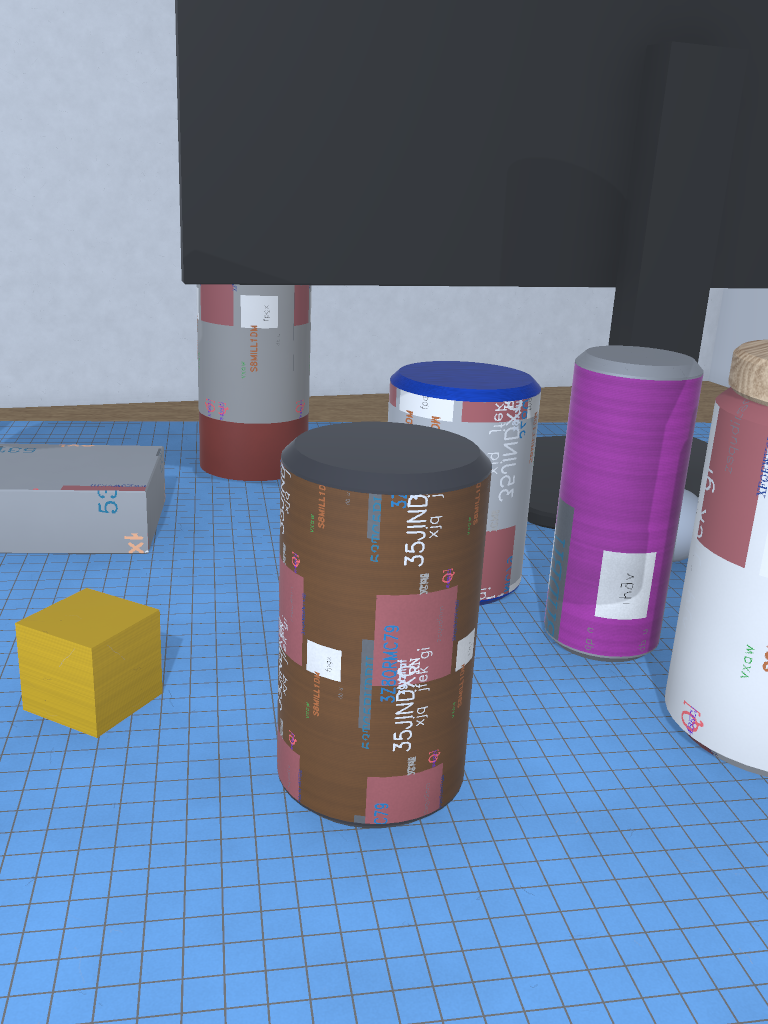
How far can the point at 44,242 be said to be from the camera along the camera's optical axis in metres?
3.35

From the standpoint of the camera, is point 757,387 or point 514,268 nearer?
point 757,387

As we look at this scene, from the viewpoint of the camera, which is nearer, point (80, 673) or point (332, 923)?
point (332, 923)

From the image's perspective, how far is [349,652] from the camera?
28.7 centimetres

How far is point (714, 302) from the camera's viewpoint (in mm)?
4457

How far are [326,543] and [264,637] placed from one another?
0.17m

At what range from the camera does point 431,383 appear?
443 mm

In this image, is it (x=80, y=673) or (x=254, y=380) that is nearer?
(x=80, y=673)

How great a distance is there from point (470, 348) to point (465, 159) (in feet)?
11.71

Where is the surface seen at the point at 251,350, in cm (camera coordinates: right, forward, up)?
(-8.5, 61.2, 10.4)

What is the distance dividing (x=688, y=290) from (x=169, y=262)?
3.17 meters

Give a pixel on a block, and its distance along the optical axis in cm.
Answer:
(89, 660), 34.2 cm

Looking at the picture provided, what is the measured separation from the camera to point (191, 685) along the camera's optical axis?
1.282 ft

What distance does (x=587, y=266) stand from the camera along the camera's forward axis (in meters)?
0.61

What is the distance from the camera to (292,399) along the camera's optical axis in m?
0.64

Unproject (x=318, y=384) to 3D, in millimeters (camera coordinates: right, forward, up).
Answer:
(-267, 3890, 521)

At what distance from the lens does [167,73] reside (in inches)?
130.15

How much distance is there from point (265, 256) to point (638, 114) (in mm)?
250
